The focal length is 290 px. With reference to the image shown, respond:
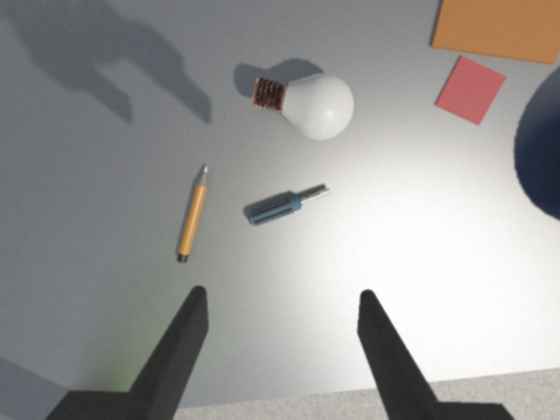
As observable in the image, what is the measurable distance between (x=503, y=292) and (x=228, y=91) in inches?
13.72

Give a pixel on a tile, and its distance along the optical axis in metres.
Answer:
(470, 90), 0.264 metres

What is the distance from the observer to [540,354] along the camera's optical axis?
323 millimetres

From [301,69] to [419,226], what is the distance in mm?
193

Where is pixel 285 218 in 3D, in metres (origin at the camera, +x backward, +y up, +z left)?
(-0.297, -0.009, -0.004)

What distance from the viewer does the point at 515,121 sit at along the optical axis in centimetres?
27.1

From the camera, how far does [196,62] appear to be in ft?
0.874

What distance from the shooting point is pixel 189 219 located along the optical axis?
28.8 cm

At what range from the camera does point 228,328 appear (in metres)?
0.326

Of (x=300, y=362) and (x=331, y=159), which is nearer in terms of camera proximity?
(x=331, y=159)

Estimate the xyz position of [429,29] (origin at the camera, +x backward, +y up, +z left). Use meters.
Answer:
(-0.256, 0.159, -0.131)

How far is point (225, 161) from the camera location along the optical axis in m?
0.285

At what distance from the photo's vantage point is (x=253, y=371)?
338mm

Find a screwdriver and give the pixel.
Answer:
(281, 208)

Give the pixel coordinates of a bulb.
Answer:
(308, 103)

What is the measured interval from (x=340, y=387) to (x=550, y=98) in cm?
36.3

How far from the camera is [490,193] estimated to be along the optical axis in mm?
286

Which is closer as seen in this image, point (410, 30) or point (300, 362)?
point (410, 30)

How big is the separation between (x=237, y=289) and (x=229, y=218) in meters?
0.081

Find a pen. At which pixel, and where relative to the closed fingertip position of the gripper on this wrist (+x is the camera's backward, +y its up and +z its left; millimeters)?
(193,218), offset (-168, 33, 89)
